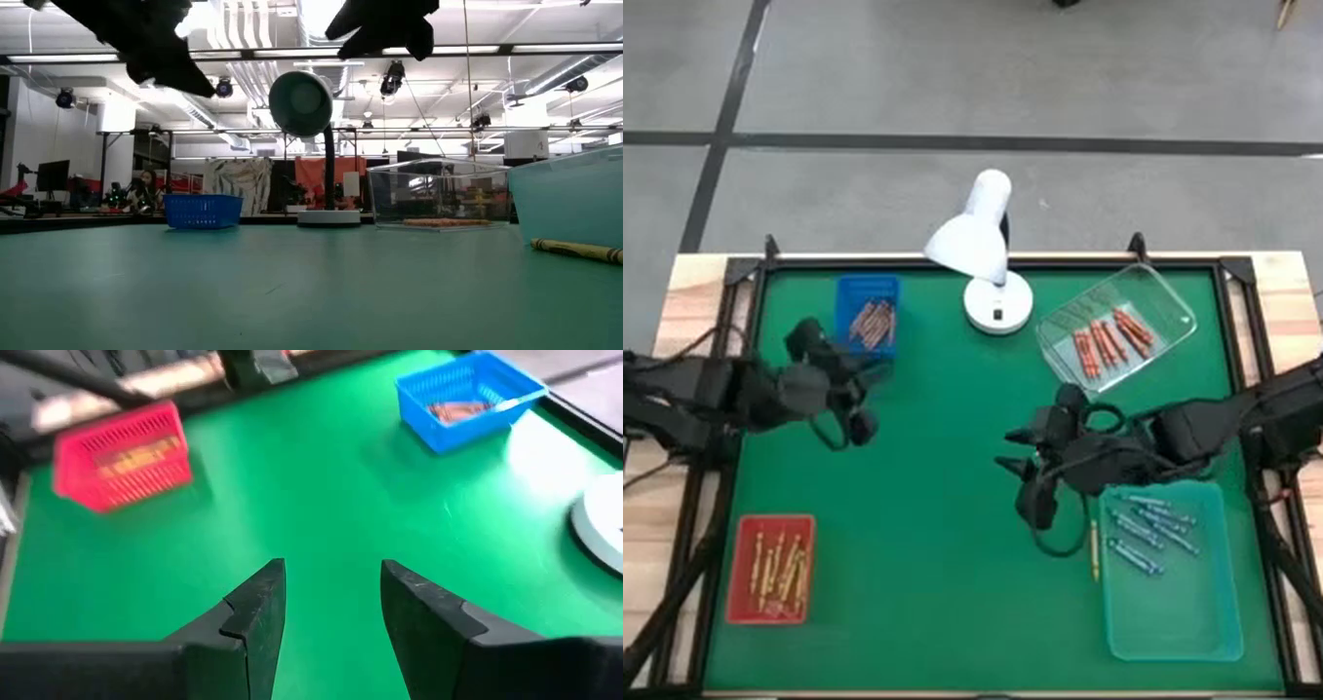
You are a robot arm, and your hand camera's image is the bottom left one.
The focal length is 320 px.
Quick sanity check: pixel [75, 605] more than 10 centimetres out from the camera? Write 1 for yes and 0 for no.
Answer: 1
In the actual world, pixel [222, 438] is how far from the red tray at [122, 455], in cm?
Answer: Around 14.0 centimetres, point to point.
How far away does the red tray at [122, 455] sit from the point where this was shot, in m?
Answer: Estimated at 0.445 metres.
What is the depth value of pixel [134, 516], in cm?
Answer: Pixel [134, 516] sits about 39.6 centimetres away.
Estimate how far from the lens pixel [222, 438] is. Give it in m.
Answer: The depth is 0.468 metres.
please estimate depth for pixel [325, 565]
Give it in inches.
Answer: 13.1 inches, roughly.
